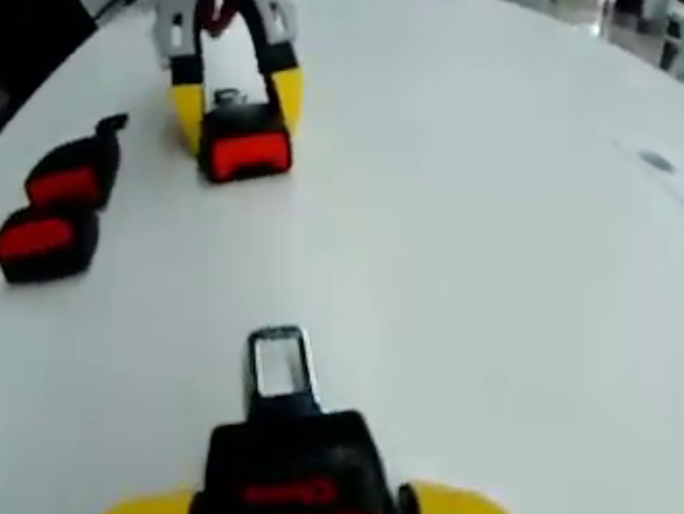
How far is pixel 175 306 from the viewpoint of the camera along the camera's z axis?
0.180m

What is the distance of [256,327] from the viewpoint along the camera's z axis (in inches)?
6.86

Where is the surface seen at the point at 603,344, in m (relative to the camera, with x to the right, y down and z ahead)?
(0.124, 0.037, 0.177)

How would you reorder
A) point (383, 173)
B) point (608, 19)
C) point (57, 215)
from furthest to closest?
point (608, 19), point (383, 173), point (57, 215)

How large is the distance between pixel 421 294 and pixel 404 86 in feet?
0.900

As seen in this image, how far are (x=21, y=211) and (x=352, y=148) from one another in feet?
0.684

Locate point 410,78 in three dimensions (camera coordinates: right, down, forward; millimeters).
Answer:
(73, -182, 420)

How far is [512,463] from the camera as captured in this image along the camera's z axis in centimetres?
13.5

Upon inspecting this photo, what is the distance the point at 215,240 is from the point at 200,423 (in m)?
0.101

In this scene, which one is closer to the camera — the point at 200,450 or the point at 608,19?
the point at 200,450

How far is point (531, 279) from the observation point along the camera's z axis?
206mm

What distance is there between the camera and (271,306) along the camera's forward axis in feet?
0.601

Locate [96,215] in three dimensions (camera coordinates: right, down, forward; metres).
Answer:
(-0.141, -0.027, 0.227)

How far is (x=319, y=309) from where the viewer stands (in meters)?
0.184

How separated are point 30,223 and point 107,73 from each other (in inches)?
14.99

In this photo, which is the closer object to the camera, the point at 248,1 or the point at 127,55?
the point at 248,1

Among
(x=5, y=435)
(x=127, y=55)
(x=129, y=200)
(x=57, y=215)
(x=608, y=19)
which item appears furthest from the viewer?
(x=608, y=19)

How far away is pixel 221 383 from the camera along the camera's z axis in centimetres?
15.3

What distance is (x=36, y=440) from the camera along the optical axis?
0.410ft

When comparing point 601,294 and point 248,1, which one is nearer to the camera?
point 601,294

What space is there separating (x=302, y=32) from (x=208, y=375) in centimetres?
55.2

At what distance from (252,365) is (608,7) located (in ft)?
18.385

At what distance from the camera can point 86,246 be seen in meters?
0.185
